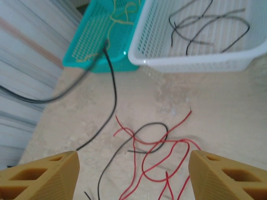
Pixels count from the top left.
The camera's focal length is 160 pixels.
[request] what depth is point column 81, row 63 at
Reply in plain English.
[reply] From where the picture was taken, point column 81, row 63 is about 46.4 centimetres away.
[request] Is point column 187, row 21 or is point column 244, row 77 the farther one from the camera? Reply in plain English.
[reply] From the camera's viewpoint, the farther of point column 187, row 21 and point column 244, row 77 is point column 187, row 21.
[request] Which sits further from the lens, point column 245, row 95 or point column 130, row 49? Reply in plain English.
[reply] Seen from the camera, of point column 130, row 49 and point column 245, row 95 the further one is point column 130, row 49.
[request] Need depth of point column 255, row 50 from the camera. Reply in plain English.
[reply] Point column 255, row 50 is at a depth of 23.7 centimetres.
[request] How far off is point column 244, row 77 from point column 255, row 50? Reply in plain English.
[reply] From point column 255, row 50 to point column 244, row 77 it is 10.7 centimetres.
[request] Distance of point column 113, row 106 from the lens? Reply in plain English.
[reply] The camera is separated from point column 113, row 106 by 47.9 centimetres.
